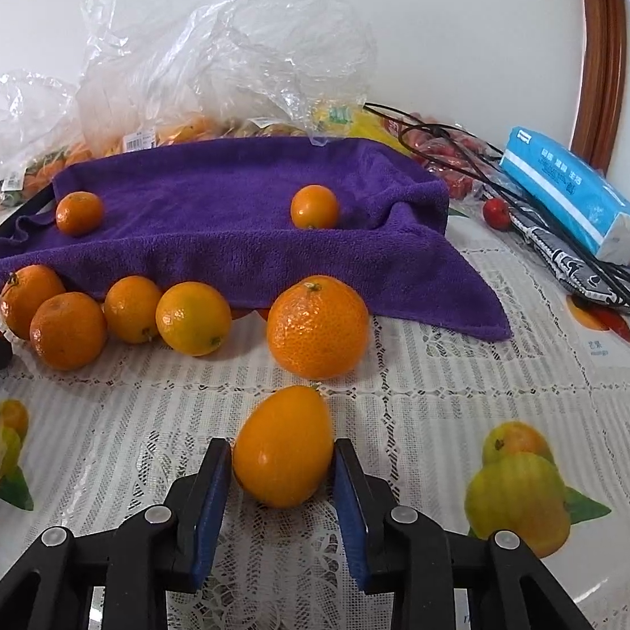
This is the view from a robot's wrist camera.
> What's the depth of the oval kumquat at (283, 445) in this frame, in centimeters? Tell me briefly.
The oval kumquat at (283, 445) appears at a camera distance of 10.1 cm.
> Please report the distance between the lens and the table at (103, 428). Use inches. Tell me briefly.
Looking through the camera, the table at (103, 428) is about 5.3 in away.
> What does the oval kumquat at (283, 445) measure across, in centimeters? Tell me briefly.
Side to side, the width of the oval kumquat at (283, 445) is about 3.1 cm.
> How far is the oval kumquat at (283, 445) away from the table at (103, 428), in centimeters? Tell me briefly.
Going straight from the oval kumquat at (283, 445) to the table at (103, 428) covers 8.4 cm.
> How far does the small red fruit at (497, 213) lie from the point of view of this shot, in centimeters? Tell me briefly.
The small red fruit at (497, 213) appears at a camera distance of 23.3 cm.
